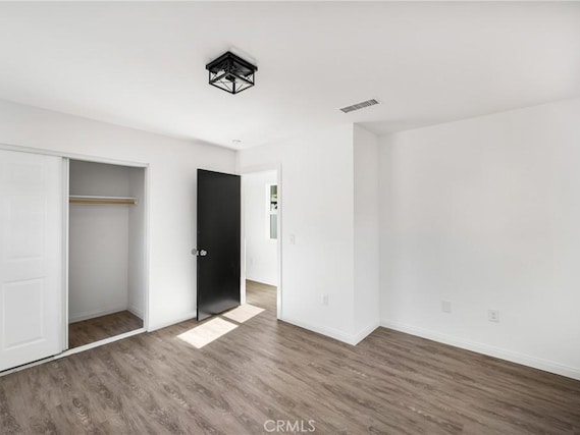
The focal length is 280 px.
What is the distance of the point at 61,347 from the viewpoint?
276cm

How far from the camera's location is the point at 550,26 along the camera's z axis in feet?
5.39

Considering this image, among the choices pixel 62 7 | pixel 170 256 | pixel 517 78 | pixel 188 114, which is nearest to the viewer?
pixel 62 7

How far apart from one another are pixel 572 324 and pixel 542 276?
1.47 feet

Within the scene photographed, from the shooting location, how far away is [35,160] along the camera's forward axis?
8.41 feet

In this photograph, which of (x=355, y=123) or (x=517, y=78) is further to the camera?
(x=355, y=123)

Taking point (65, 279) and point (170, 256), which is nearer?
point (65, 279)

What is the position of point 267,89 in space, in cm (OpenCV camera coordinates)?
(-19, -107, 229)

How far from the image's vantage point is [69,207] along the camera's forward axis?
3542mm

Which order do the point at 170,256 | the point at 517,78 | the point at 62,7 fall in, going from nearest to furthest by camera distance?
1. the point at 62,7
2. the point at 517,78
3. the point at 170,256

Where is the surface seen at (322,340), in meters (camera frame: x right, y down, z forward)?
(0.37, 1.45, 3.26)

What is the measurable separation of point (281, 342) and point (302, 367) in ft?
1.79

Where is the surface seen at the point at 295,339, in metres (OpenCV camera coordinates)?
(0.05, 1.45, 3.27)

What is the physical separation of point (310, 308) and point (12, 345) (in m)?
3.07

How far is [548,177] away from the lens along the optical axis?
2714 mm

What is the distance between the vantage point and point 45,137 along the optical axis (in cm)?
259

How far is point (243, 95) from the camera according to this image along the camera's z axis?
2.38 metres

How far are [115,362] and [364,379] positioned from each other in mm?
2409

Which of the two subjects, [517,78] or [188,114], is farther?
[188,114]

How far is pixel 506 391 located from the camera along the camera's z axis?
7.82ft

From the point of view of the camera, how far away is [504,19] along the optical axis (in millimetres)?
1570

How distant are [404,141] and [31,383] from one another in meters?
4.56

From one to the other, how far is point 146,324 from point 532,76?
14.9ft
